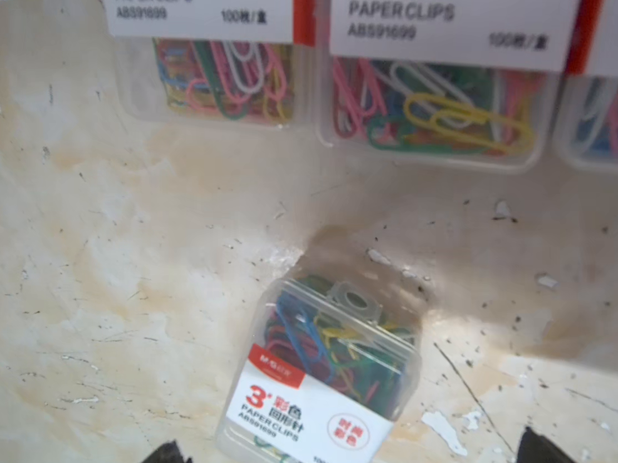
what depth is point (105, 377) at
About 18.7 centimeters from the camera.
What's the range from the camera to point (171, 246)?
It's roughly 14.8 centimeters from the lens.
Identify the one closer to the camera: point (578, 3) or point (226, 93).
That's point (578, 3).
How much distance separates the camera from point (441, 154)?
Maybe 8.4 centimeters.
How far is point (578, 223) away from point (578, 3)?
About 5.4 centimeters apart.
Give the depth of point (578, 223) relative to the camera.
Estimated at 9.4 centimeters.
